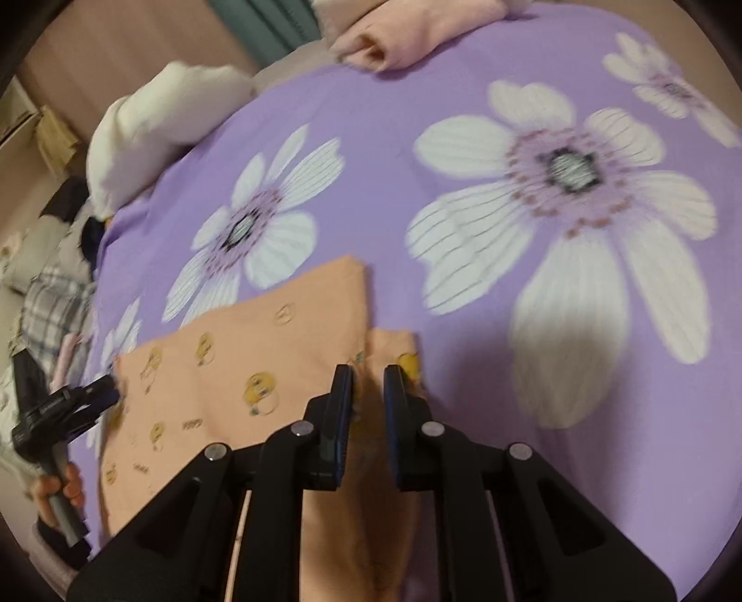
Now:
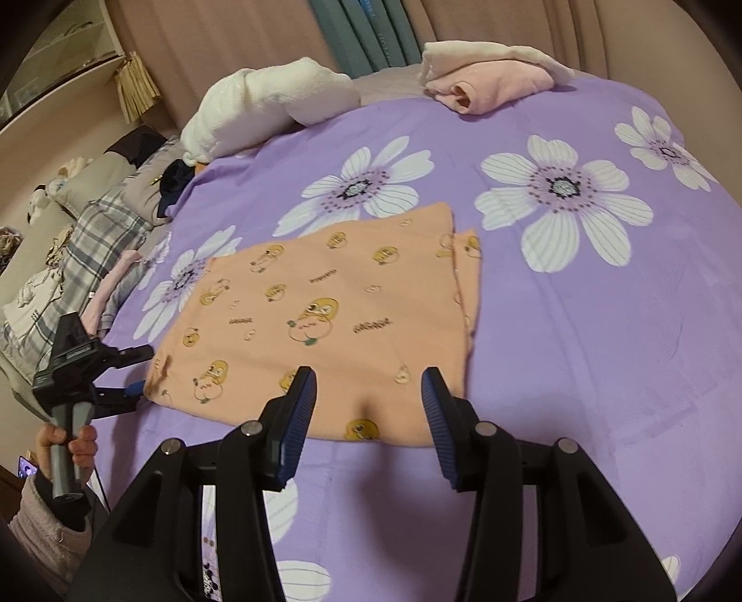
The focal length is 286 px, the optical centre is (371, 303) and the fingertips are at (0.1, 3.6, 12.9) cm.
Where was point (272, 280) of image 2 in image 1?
[154, 414]
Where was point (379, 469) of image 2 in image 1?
out of view
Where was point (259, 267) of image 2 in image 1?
[145, 385]
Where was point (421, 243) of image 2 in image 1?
[304, 369]
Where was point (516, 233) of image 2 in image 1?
[499, 319]
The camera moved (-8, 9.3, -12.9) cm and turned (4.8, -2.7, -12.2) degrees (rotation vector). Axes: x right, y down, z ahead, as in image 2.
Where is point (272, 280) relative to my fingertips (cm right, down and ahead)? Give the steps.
Same point in image 1: (154, 414)
Lens distortion: too large to triangulate
Depth ≈ 30.7 cm
Right of the camera ≈ -11.1 cm
Down from the camera ≈ -2.5 cm
Offset = (right, down, depth) - fingertips = (-11.1, -2.5, 30.7) - (0.1, 3.6, 12.9) = (-11.2, -6.1, 17.8) cm
Is that point where the fingertips would close? no
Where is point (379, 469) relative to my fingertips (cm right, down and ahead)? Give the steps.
Same point in image 1: out of view, so can't triangulate
Depth ≈ 15.6 cm
Right of the camera ≈ 0.5 cm
Down from the camera ≈ 10.4 cm
Offset = (right, down, depth) - fingertips = (0.5, 10.4, 15.6) - (0.1, 3.6, 12.9) = (0.4, 6.8, 2.7) cm
Is that point where the fingertips would close? no
